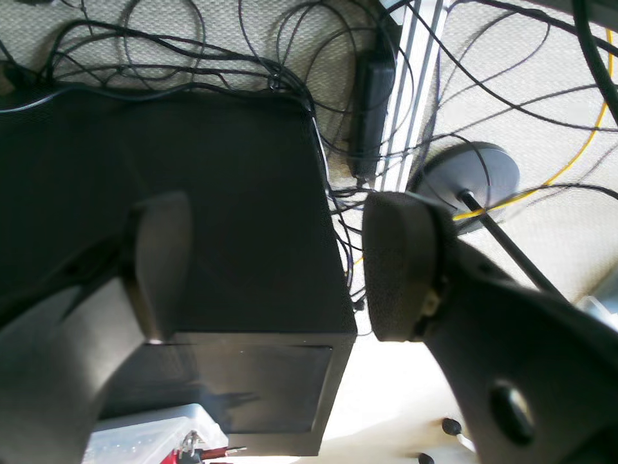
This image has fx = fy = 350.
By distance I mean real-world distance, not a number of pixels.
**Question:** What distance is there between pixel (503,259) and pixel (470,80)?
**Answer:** Approx. 44.4 cm

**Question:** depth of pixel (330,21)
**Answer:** Approx. 55.4 cm

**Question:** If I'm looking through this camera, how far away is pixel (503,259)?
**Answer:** Approx. 87.1 cm

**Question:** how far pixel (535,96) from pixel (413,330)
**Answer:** Approx. 74.8 cm

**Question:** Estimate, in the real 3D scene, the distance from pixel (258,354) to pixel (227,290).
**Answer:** Approx. 5.1 cm

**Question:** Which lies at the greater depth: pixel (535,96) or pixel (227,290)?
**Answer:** Pixel (535,96)

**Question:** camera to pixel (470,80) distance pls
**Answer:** Approx. 64.1 cm

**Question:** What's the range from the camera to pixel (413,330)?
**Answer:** Approx. 9.0 cm

